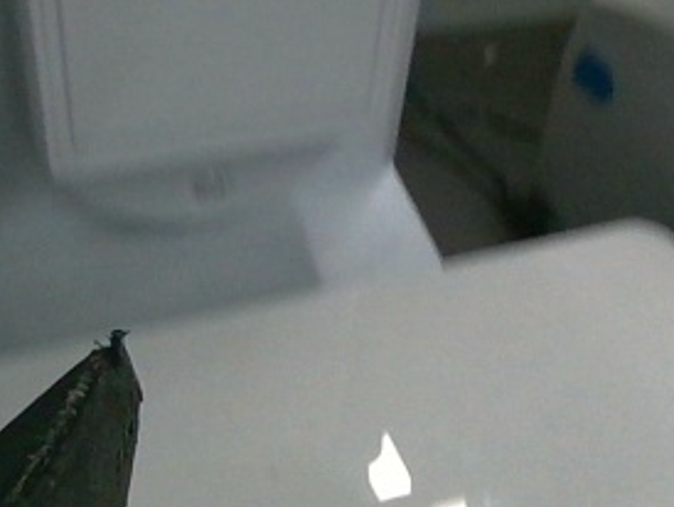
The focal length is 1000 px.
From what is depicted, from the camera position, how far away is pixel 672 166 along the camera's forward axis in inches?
16.26

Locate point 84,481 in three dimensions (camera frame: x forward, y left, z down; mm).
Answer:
(92, 22, 20)

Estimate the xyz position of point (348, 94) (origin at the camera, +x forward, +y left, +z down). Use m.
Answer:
(0.366, -0.005, -0.059)

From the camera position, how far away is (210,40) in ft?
1.08

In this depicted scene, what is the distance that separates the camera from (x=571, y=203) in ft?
1.59

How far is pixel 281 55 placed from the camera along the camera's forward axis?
342mm

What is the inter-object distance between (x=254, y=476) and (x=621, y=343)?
14.7 centimetres

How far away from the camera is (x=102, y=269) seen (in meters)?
0.40

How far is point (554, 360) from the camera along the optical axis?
362 millimetres

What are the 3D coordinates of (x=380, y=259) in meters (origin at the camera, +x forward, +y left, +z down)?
(0.424, -0.019, 0.002)

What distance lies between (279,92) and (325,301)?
3.07 inches

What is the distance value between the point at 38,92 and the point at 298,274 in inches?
6.04

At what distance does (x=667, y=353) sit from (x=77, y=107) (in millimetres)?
229

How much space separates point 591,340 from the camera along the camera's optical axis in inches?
14.53

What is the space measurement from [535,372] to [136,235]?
16.7 centimetres

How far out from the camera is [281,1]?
326 millimetres

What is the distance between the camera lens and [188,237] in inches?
16.27
